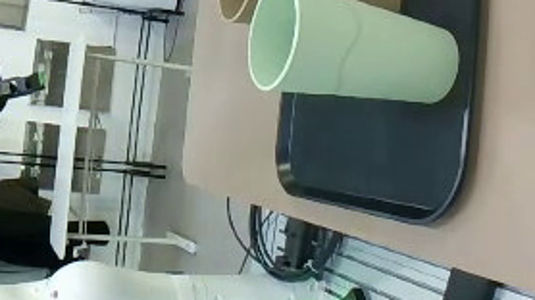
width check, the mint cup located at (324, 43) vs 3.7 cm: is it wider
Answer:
yes
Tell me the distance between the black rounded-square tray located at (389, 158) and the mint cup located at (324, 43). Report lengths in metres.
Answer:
0.185 m
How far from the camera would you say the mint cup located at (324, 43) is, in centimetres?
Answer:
48.4 cm
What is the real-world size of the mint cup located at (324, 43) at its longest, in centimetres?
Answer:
17.1 cm
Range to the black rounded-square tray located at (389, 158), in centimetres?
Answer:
62.9 cm
